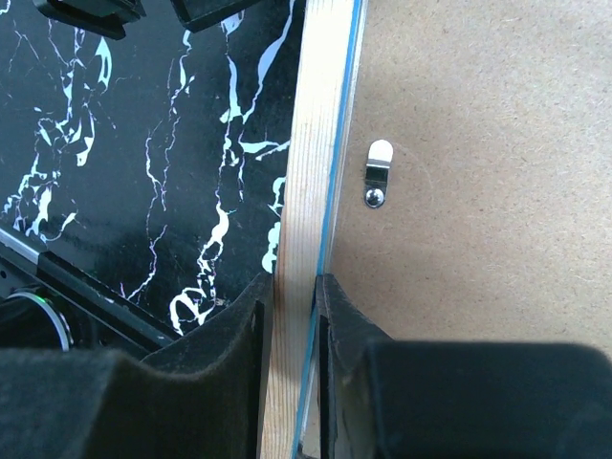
Locate the table with one point. If it isn't there, say "None". Answer: <149, 143>
